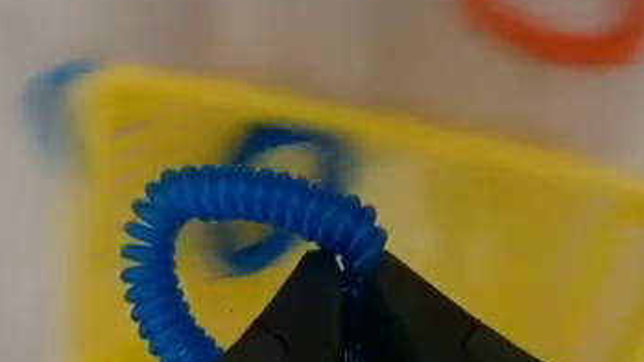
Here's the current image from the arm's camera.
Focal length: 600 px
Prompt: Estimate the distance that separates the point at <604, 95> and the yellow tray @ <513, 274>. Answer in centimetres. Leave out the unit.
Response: 6.6

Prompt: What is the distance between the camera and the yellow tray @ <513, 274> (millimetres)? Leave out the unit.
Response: 208

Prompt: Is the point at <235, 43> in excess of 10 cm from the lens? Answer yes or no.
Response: yes

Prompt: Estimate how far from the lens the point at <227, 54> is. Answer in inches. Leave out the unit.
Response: 7.2

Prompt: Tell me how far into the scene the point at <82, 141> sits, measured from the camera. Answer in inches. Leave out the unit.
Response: 7.7

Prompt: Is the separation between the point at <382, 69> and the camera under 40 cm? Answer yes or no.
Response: yes

